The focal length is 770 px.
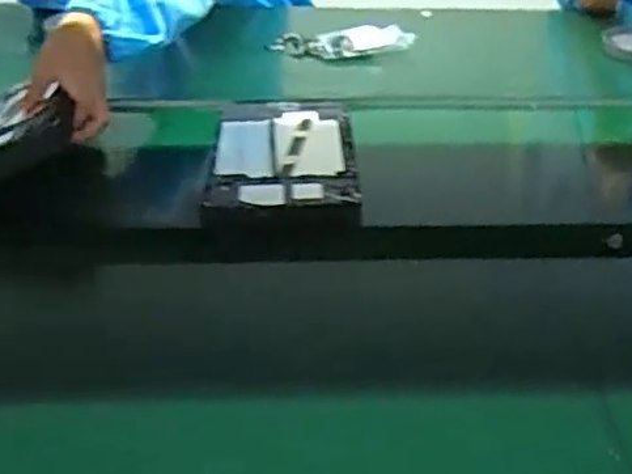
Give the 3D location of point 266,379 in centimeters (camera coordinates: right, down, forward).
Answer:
(-4.3, 12.5, 67.8)

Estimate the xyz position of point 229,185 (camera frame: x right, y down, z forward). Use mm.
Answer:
(-85, -51, 765)

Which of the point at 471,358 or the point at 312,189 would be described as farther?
the point at 312,189

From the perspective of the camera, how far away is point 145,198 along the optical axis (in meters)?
1.035

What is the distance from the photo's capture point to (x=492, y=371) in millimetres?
668

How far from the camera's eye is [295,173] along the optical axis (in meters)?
0.800

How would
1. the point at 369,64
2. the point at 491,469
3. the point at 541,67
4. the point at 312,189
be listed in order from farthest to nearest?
the point at 541,67 > the point at 369,64 > the point at 312,189 > the point at 491,469

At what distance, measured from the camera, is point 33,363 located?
828mm

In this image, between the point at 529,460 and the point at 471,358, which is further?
the point at 471,358

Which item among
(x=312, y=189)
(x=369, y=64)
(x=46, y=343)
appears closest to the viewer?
(x=312, y=189)

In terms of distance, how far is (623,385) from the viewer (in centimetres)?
64.9

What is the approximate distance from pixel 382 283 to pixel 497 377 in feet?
0.427

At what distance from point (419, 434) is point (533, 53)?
3.461 feet

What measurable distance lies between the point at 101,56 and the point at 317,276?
0.374m

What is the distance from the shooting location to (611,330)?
65.3 cm

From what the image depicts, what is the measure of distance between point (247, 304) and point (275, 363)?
0.057 m

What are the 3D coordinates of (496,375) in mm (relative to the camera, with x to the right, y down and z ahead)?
(158, 121, 668)

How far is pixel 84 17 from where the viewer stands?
2.821ft

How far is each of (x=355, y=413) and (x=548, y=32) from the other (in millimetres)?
1047

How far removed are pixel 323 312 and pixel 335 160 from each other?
0.192m

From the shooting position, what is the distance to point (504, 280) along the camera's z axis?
667 millimetres

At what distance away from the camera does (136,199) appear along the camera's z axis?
103.0cm
